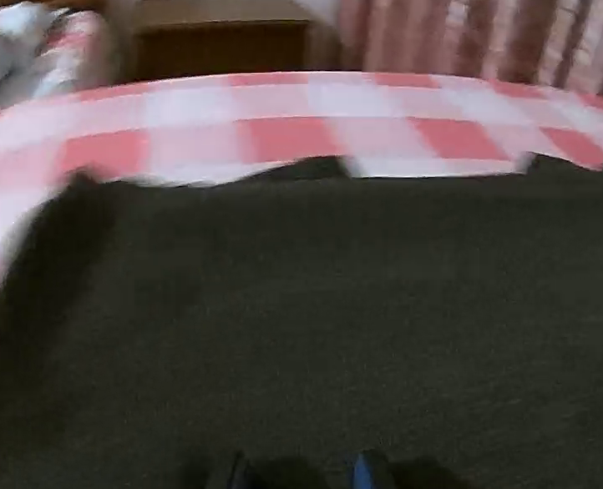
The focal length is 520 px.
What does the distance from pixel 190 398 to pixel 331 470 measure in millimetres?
47

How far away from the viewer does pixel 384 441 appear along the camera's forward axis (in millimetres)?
134

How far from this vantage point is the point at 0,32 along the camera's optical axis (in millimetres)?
898

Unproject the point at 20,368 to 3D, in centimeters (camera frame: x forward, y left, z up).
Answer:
(14.2, 9.0, -3.7)

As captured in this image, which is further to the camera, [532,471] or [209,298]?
[209,298]

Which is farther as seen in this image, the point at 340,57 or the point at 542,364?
the point at 340,57

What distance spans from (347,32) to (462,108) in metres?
1.157

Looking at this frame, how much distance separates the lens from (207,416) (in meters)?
0.137

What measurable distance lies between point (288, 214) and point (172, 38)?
1.182 metres

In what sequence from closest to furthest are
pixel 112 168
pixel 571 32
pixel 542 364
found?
pixel 542 364 → pixel 112 168 → pixel 571 32

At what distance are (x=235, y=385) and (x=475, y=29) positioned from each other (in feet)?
3.061

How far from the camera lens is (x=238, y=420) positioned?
0.448 ft

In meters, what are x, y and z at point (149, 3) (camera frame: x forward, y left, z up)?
(1.372, 0.445, 0.736)

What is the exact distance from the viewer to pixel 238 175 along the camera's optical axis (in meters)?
0.279

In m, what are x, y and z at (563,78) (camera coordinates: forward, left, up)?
(0.643, -0.370, 0.251)

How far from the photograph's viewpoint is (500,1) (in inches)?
30.18

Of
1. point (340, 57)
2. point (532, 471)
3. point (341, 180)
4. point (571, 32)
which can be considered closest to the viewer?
point (532, 471)

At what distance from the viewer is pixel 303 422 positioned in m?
0.137

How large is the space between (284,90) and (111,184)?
0.185 meters

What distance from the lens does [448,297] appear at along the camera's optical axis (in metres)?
0.183

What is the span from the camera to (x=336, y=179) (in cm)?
23.5

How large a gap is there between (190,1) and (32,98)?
29.04 inches
